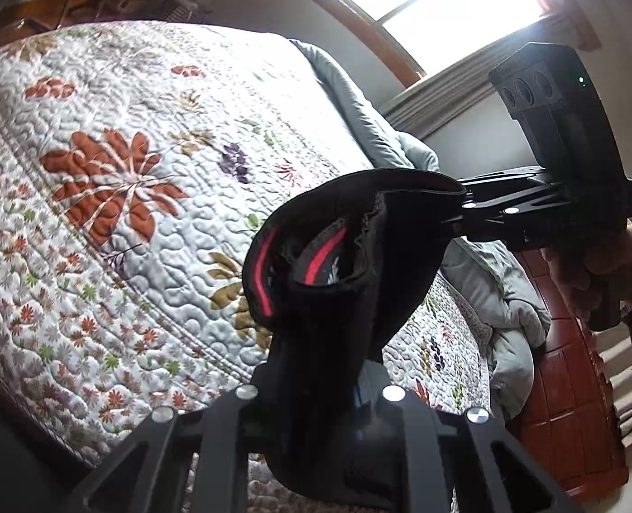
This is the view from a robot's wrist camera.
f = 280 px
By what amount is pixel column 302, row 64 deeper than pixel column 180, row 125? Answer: It's 76.6cm farther away.
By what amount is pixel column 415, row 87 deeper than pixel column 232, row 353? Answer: It's 131.3cm farther away.
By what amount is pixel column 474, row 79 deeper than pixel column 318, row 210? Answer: It's 125.5cm farther away.
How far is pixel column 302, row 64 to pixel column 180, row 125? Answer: Around 106.9cm, point to point.
